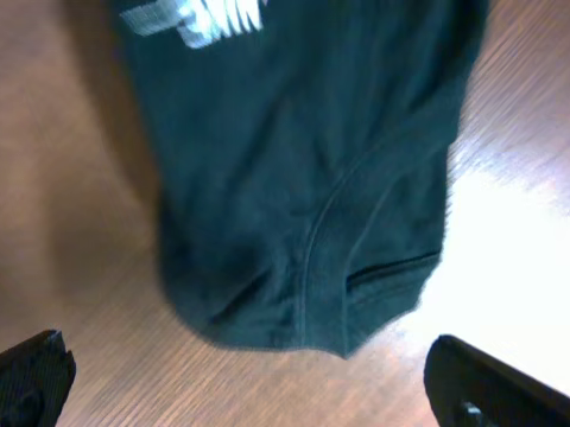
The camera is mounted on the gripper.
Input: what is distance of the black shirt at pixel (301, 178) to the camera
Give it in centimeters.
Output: 15.5 cm from the camera.
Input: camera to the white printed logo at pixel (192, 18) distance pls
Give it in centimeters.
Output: I'd say 13.7 cm.
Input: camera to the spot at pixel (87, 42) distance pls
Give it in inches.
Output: It's 5.1 in away.
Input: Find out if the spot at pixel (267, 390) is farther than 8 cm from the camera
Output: Yes.
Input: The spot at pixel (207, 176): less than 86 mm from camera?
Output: No.
